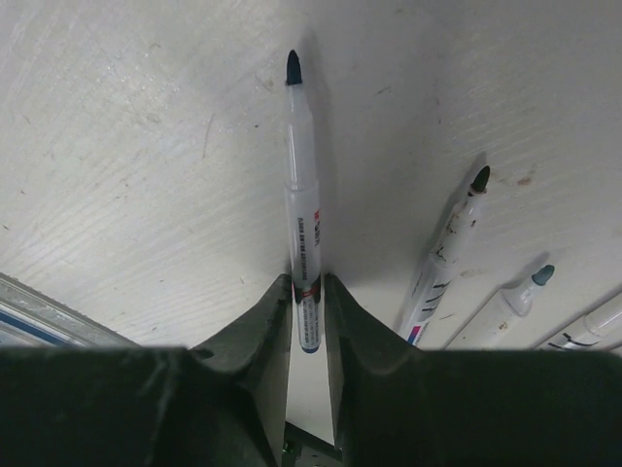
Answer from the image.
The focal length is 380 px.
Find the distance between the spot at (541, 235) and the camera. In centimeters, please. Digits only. 11.7
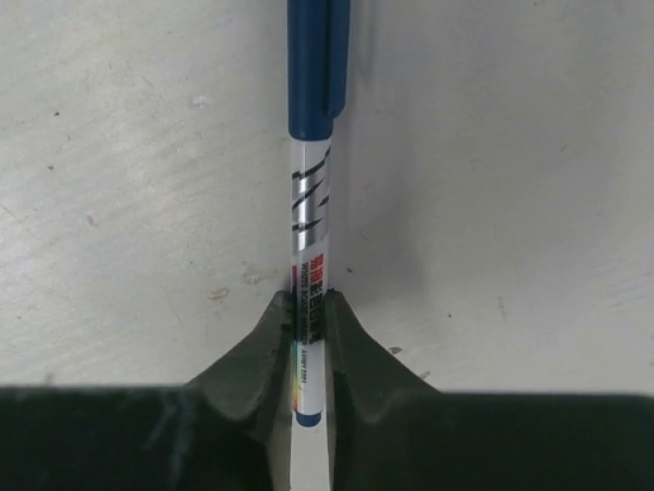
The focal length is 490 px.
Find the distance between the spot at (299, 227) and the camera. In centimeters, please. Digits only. 13.1
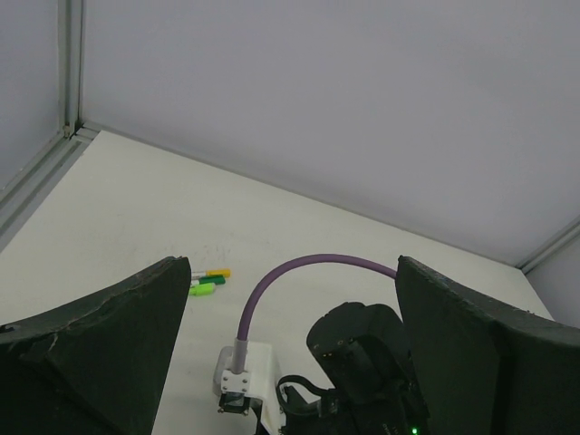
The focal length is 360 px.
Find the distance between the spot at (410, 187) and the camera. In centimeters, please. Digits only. 82.2
